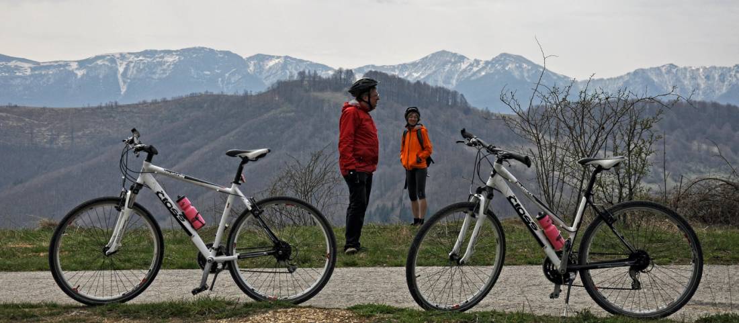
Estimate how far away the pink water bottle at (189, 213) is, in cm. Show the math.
Edge pixels: (178, 197), (202, 227)
Real size ≈ 31.8 cm
Size in pixels = sqrt((202 - 178)^2 + (227 - 197)^2) = 38 px
Focal length ≈ 690 px
Depth = focal length * real size / size in pixels = 690 * 31.8 / 38 = 577.4 cm
